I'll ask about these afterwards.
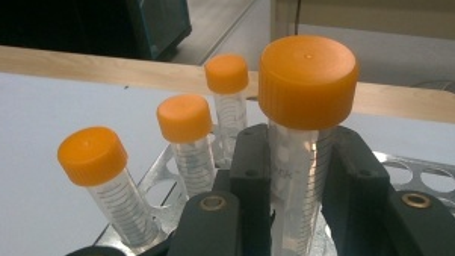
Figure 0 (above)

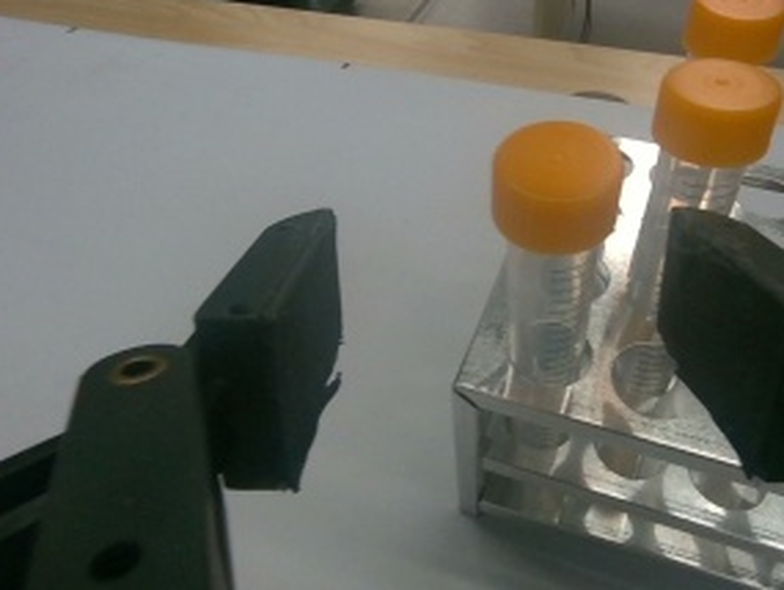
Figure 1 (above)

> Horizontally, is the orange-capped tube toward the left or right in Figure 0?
left
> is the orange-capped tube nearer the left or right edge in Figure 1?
right
